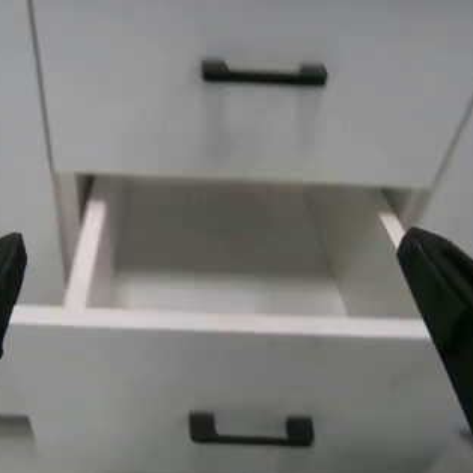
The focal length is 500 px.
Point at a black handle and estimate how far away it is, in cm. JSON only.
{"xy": [311, 76], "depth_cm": 39.4}
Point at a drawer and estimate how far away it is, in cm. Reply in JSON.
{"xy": [143, 121], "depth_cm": 42.3}
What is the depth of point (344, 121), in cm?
43.4
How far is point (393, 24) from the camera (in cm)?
38.5
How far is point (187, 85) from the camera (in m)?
0.405
